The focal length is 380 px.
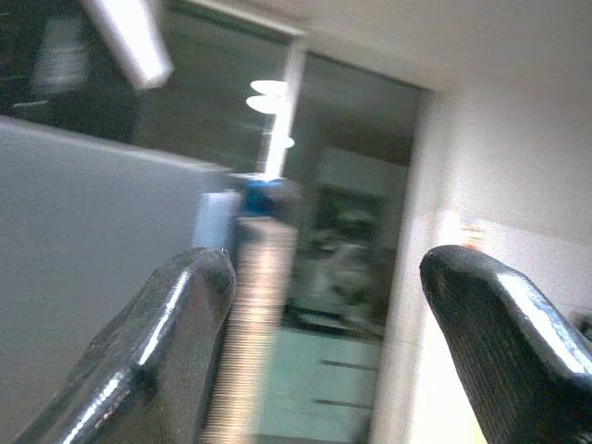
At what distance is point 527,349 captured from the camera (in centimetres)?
6.1

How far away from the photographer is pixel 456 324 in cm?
8.2

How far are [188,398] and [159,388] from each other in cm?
1.6

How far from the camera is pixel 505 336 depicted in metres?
0.065

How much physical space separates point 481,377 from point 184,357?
5.7 centimetres

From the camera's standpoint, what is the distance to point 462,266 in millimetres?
82

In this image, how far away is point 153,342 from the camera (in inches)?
2.39

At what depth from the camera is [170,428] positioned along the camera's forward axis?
6.7cm

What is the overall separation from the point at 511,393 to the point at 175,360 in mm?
59

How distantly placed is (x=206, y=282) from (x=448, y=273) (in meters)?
0.055

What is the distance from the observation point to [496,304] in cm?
6.8

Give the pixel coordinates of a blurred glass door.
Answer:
(346, 304)

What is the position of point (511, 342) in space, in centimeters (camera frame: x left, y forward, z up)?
(-3.6, 6.4, -2.1)

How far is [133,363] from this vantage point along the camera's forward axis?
0.058m

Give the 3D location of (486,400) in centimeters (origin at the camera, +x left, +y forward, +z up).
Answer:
(-3.6, 7.2, -3.4)
